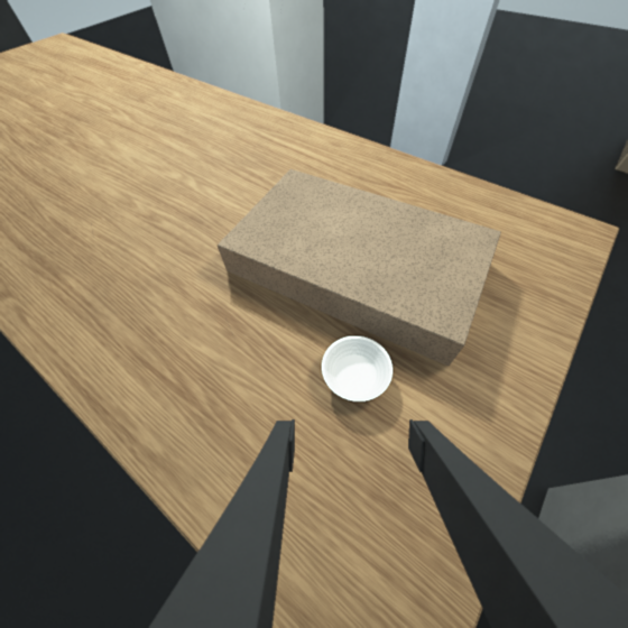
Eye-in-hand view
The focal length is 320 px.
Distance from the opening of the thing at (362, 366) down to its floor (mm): 15
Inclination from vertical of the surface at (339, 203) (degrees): 90
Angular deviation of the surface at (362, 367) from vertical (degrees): 90
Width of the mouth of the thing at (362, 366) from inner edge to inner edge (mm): 56
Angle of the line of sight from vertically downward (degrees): 33
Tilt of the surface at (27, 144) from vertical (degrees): 90
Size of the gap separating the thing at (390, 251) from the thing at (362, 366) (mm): 16
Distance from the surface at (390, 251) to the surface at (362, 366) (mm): 117
